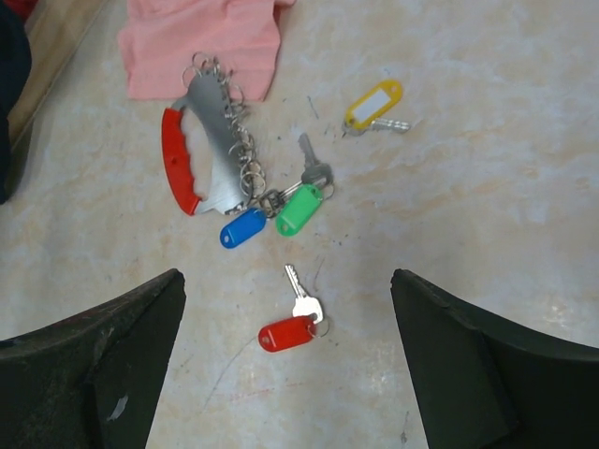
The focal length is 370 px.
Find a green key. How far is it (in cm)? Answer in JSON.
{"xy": [304, 203], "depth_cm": 29.6}
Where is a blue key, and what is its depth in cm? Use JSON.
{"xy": [250, 222], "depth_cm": 31.6}
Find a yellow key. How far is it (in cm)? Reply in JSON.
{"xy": [386, 94], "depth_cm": 28.3}
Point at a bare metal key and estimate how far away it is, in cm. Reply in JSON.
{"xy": [306, 306], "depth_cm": 28.6}
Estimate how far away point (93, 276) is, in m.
0.39
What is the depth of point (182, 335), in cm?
33.4
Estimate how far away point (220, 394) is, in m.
0.31
